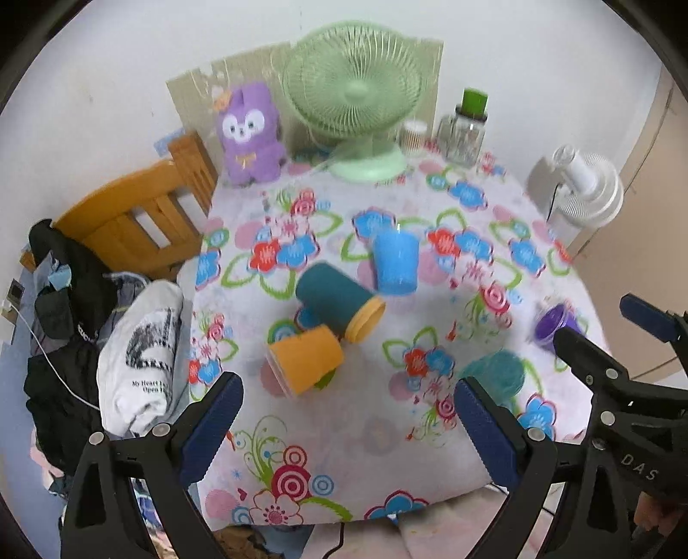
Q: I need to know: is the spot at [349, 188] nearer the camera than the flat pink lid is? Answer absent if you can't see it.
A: absent
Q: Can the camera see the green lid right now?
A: Yes.
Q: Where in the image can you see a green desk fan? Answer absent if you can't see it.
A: [357, 95]
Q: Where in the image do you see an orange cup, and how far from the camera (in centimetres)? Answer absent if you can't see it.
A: [305, 361], 28.0cm
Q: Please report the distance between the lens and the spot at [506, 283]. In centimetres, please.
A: Looking through the camera, the spot at [506, 283] is about 37.5cm away.
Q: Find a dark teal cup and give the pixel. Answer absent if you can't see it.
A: [333, 303]
